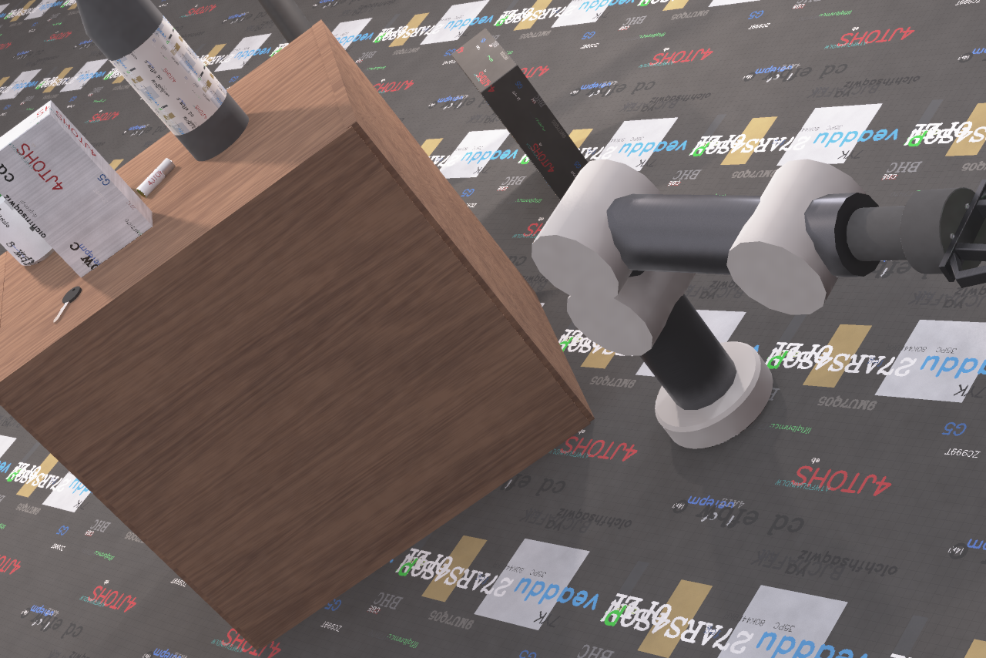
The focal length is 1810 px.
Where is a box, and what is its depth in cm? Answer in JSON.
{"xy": [68, 190], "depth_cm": 192.4}
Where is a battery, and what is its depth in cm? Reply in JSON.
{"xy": [155, 177], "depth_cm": 203.4}
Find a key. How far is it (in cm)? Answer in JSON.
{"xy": [67, 300], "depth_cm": 194.4}
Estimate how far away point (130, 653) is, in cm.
229.2
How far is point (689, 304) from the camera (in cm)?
188.1
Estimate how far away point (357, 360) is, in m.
1.972
